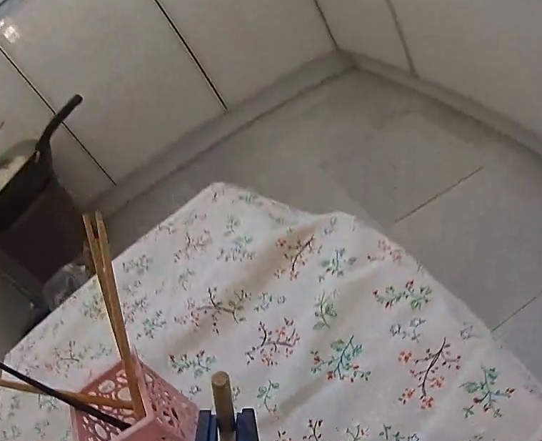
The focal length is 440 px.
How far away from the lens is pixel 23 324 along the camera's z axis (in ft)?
3.47

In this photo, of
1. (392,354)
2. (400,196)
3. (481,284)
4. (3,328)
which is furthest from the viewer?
(3,328)

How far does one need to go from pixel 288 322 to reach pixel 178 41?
98.7 centimetres

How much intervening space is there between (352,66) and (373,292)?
115.4 cm

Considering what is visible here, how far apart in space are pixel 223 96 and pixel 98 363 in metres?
0.98

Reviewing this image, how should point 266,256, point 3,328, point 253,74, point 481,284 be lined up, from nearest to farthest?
1. point 266,256
2. point 481,284
3. point 3,328
4. point 253,74

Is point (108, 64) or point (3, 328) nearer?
point (3, 328)

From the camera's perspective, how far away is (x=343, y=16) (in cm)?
114.6

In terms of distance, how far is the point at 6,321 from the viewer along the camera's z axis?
989 millimetres

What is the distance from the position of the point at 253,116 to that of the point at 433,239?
0.78 meters

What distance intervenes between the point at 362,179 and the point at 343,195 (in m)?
0.06

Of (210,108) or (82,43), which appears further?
(210,108)

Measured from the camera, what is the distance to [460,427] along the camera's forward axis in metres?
0.27

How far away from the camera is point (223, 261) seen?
1.631 feet

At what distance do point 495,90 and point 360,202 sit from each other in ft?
1.22

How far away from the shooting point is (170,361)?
1.418ft

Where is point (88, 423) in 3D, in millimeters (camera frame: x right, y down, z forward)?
(-149, 161, 309)

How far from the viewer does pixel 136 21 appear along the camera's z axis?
1073mm

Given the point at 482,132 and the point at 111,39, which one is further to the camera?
the point at 111,39

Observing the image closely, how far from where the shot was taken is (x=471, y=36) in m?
0.72

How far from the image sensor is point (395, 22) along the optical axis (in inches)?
36.60

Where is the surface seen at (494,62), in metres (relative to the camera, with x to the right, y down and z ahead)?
(0.412, -0.312, 0.709)

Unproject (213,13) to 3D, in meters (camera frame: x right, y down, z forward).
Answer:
(-0.144, -0.591, 1.137)
